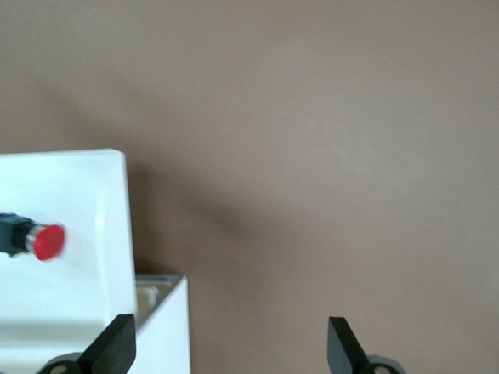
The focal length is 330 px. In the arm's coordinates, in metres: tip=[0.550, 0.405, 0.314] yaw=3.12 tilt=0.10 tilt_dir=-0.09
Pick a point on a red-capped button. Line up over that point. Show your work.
Red-capped button: pixel (48, 241)
Going straight down, the gripper lands at: (269, 222)
Error right in the image ≈ -0.218 m
Error up in the image ≈ 0.006 m (as if seen from straight overhead; perspective puts the point's pixel below the landing spot)
Image right, in the arm's axes = (cos(yaw), sin(yaw)) = (cos(3.12), sin(3.12)) = (-1.000, 0.022)
Image up, in the arm's axes = (-sin(yaw), cos(yaw)) = (-0.022, -1.000)
Move = error right × image right + error up × image up = -0.218 × (-1.000, 0.022) + 0.006 × (-0.022, -1.000) = (0.218, -0.011) m
Goal = tip + move = (0.550, 0.405) + (0.218, -0.011) = (0.768, 0.394) m
Distance to move = √(0.218² + (-0.011)²) = 0.218 m
Lined up before moving (within 0.02 m)? 0.218 ≥ 0.02, so no
